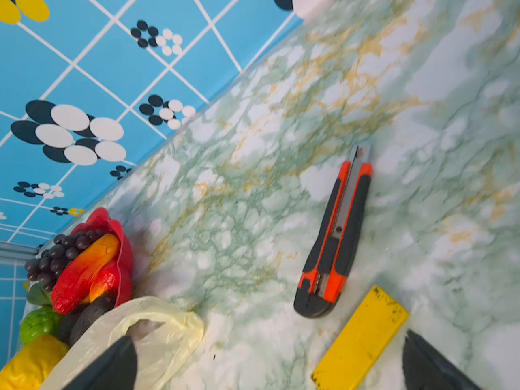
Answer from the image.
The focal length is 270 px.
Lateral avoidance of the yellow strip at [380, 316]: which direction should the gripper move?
left

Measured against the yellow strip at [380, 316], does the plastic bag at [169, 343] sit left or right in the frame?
left

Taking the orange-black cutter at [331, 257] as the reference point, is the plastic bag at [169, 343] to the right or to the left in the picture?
left

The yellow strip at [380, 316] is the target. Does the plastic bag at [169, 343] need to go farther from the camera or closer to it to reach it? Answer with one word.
closer

